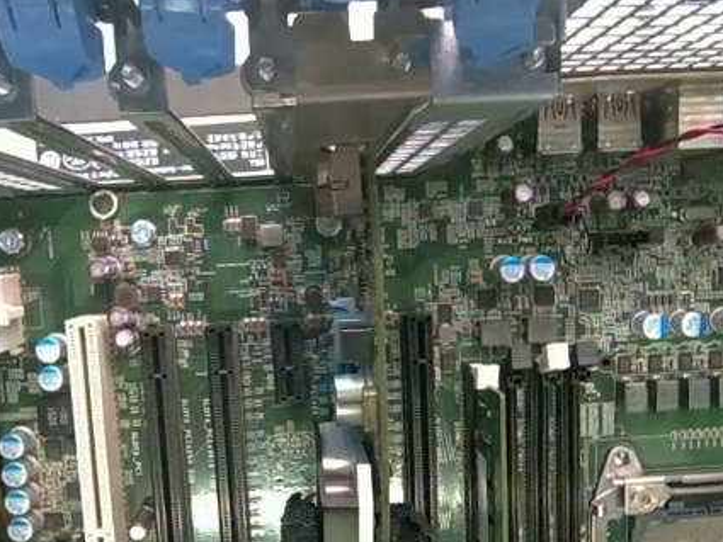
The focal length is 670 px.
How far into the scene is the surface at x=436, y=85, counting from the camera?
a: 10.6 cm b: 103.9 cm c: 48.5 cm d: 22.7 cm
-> a: 10.6 cm
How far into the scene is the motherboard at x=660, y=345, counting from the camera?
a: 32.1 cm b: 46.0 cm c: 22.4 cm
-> c: 22.4 cm
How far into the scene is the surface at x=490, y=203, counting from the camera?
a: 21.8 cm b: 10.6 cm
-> a: 21.8 cm
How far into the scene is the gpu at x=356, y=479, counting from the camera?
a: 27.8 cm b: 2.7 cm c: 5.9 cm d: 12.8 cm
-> d: 12.8 cm
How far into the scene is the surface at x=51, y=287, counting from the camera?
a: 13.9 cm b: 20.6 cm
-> b: 20.6 cm
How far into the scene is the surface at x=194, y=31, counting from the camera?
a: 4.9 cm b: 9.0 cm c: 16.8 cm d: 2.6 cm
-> b: 9.0 cm
